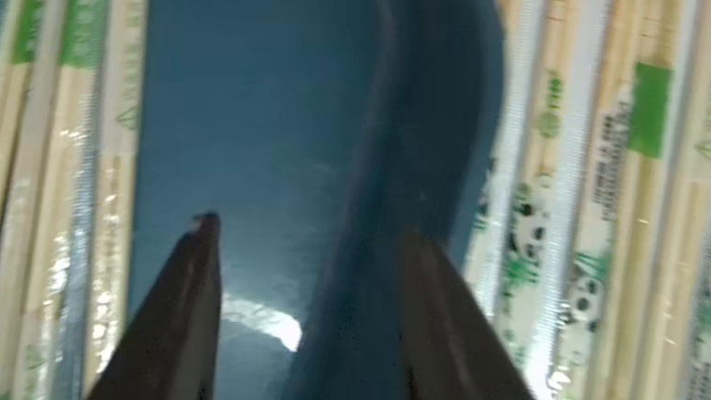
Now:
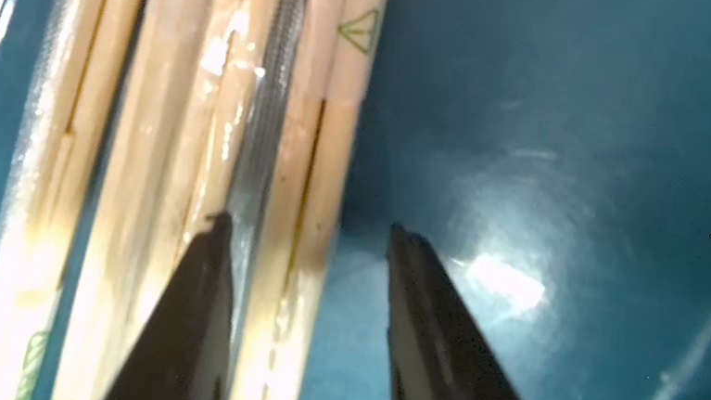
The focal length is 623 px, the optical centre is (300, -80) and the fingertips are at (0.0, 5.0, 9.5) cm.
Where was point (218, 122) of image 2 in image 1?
[64, 169]
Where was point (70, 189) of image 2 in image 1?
out of view
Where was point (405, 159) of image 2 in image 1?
[161, 180]
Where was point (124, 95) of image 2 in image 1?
[13, 174]
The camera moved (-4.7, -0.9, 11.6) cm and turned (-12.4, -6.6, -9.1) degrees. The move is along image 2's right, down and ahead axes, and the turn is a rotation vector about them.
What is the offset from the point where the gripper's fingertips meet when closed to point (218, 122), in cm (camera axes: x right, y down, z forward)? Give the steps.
In image 1: (64, 169)
Lens distortion: small, but non-square pixels can throw off triangulation
Depth by eye ~ 9.7 cm
Right of the camera = (x - centre x) * depth / focal length = (218 - 300) * 9.7 / 623 = -1.3 cm
Down from the camera = (y - centre y) * depth / focal length = (122 - (-80)) * 9.7 / 623 = 3.1 cm
From the fingertips = (right, down, depth) - fingertips = (-1.3, 3.1, 9.7) - (0.0, 5.0, 9.5) = (-1.3, -1.9, 0.2) cm
Between the fingers? no
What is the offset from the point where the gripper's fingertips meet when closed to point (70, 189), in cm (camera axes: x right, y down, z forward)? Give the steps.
In image 1: out of view, so can't triangulate
Depth by eye ~ 9.9 cm
Right of the camera ~ -3.7 cm
Down from the camera ~ 4.0 cm
From the fingertips = (right, down, depth) - fingertips = (-3.7, 4.0, 9.9) - (0.0, 5.0, 9.5) = (-3.7, -1.0, 0.4) cm
Between the fingers? maybe
